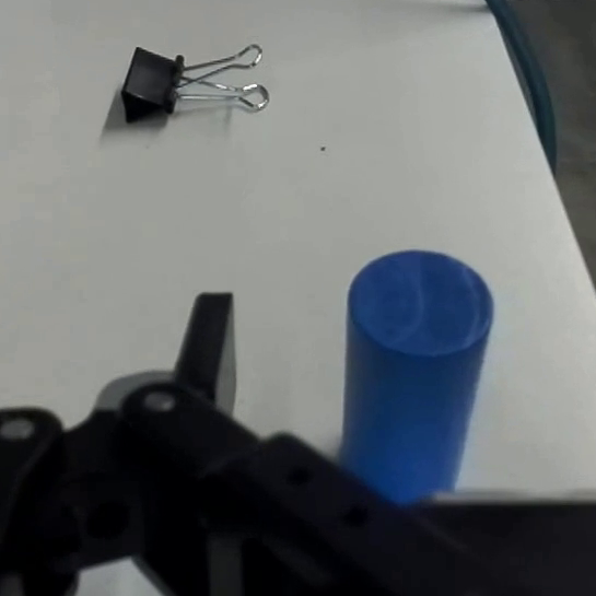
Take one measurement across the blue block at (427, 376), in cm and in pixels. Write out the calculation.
Real span ≈ 2.7 cm
Endpoints: (346, 372), (478, 380)
Span in pixels = √((478 − 346)² + (380 − 372)²) = 132 px
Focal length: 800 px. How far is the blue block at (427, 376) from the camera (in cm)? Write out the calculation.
Depth = focal length × real span / span in pixels = 800 × 2.7 / 132 = 16.4 cm
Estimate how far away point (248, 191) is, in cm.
28.8
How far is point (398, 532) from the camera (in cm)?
8.2
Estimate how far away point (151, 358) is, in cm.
23.1
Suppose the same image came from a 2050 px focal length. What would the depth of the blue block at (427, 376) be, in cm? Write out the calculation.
Depth = focal length × real span / span in pixels = 2050 × 2.7 / 132 = 41.9 cm
